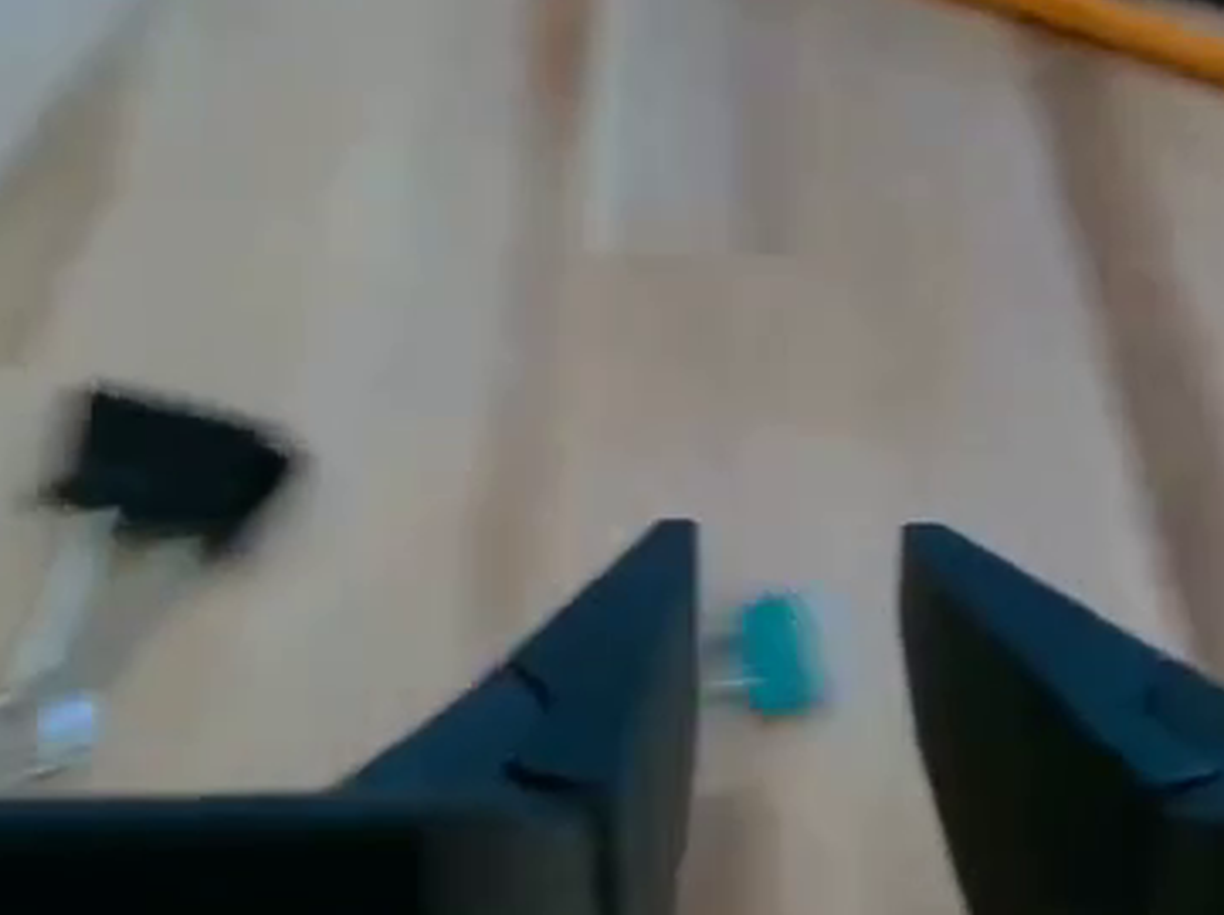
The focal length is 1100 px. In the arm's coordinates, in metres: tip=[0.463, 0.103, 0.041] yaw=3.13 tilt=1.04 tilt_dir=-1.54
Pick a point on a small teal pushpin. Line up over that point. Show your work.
Small teal pushpin: pixel (774, 682)
Where the gripper would land: (816, 734)
Gap right in the image ≈ -0.005 m
Gap up in the image ≈ 0.006 m
Image right, in the arm's axes = (cos(yaw), sin(yaw)) = (cos(3.13), sin(3.13)) = (-1.000, 0.012)
Image up, in the arm's axes = (-sin(yaw), cos(yaw)) = (-0.012, -1.000)
Move = gap right × image right + gap up × image up = -0.005 × (-1.000, 0.012) + 0.006 × (-0.012, -1.000) = (0.005, -0.006) m
Target = tip + move = (0.463, 0.103) + (0.005, -0.006) = (0.468, 0.097) m
Length of the move = √(0.005² + (-0.006)²) = 0.008 m
Already lined up (within 0.02 m)? 0.008 < 0.02, so yes
